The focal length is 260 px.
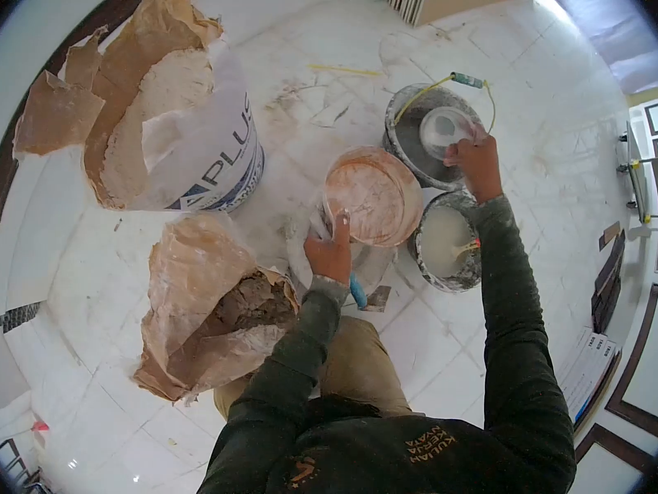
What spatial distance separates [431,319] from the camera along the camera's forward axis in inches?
29.13

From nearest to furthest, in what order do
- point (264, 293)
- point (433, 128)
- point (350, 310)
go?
point (433, 128)
point (264, 293)
point (350, 310)

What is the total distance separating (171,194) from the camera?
0.27 m

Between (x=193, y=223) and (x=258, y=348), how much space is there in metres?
0.28

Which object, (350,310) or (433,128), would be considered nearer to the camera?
(433,128)

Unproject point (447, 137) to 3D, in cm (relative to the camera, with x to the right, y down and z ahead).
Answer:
(21.0, -19.3, 38.7)

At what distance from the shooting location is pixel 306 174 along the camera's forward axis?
0.71m

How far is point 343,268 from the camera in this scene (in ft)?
1.17

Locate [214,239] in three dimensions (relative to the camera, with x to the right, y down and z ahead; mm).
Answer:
(-223, -15, 462)

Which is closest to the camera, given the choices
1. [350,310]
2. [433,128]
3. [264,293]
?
[433,128]

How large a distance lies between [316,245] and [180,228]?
0.28 m

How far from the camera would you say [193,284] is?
16.01 inches

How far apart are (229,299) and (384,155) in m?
0.52

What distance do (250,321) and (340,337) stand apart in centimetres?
24.9

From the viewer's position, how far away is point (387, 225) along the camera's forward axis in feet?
1.46

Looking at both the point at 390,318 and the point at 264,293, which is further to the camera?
the point at 390,318

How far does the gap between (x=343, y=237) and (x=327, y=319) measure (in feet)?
0.39

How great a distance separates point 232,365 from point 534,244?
1.12m

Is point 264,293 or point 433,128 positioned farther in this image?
point 264,293

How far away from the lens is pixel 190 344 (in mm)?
480

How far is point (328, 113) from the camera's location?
0.69m

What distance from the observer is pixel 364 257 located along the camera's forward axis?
66.4cm

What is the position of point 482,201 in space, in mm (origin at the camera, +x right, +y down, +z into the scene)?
(219, -65, 313)
